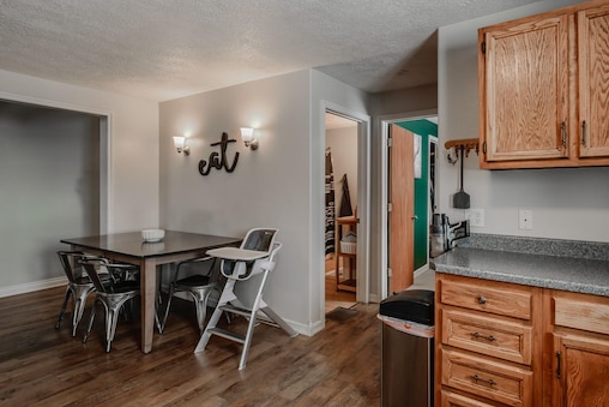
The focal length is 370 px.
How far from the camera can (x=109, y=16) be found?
8.03ft

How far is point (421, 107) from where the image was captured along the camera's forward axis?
388cm

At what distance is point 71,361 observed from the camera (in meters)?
2.89

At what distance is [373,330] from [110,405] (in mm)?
2119

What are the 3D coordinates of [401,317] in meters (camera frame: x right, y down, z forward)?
(0.54, 0.63, 2.04)

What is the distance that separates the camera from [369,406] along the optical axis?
2.24 metres

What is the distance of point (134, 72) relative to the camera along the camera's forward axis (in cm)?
364

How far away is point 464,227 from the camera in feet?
7.60

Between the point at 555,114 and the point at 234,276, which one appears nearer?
the point at 555,114

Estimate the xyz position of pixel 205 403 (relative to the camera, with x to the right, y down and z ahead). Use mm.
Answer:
(-598, 1221, 2313)

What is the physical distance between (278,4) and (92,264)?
235cm

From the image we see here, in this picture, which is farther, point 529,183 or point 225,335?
point 225,335

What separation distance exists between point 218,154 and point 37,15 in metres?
1.91

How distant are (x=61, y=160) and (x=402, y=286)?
15.5 ft

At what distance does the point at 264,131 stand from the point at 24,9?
1897 mm

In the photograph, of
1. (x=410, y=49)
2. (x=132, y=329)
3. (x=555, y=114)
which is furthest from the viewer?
(x=132, y=329)

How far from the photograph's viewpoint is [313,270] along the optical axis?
339 cm

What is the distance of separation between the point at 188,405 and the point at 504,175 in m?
2.36

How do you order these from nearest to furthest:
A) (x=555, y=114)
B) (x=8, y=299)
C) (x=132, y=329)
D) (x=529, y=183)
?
(x=555, y=114), (x=529, y=183), (x=132, y=329), (x=8, y=299)

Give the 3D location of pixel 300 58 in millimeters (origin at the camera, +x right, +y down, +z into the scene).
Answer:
(-28, -1199, 3081)

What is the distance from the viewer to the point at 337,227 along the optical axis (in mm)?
4934

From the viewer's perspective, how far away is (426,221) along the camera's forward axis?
544 cm
